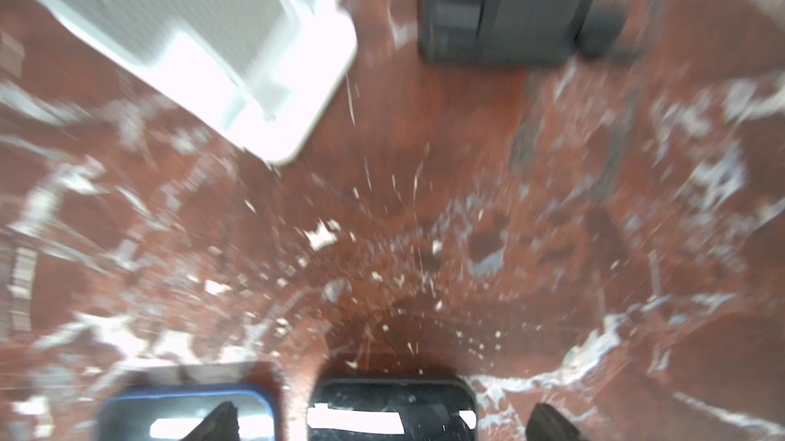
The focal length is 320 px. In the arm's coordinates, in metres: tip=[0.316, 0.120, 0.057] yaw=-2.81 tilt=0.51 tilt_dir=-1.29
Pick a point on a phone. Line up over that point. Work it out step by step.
Phone: at (390, 430)
Where the gripper would land: (380, 363)
Offset right in the picture ≈ 0.004 m
Offset up in the picture ≈ -0.025 m
Picture right, in the arm's axes = (cos(yaw), sin(yaw)) = (cos(-2.81), sin(-2.81)) = (-0.946, -0.326)
Picture up, in the arm's axes = (-sin(yaw), cos(yaw)) = (0.326, -0.946)
Move = offset right * picture right + offset up * picture up = 0.004 * (-0.946, -0.326) + (-0.025) * (0.326, -0.946) = (-0.012, 0.022) m
Goal = tip + move = (0.316, 0.120) + (-0.012, 0.022) = (0.304, 0.142) m
Distance to move = sqrt((-0.012)^2 + 0.022^2) = 0.025 m
Lined up before the move (within 0.02 m)? 0.025 >= 0.02, so no
